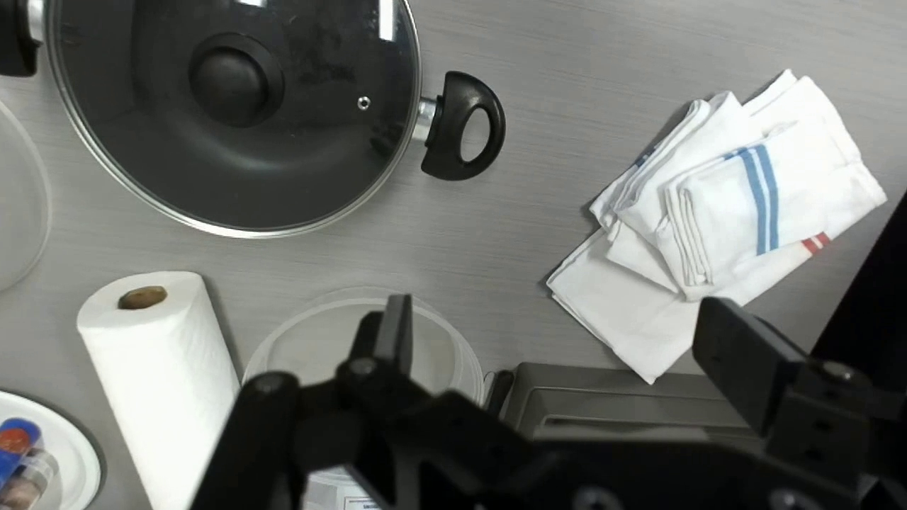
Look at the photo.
In this photo, the way the pot handle located at (x=468, y=96) must go, left or right, to reach the dark knob located at (x=234, y=69) is left.
The side of the image the lid located at (x=241, y=98) must move toward to reach the pot handle located at (x=468, y=96) is the right.
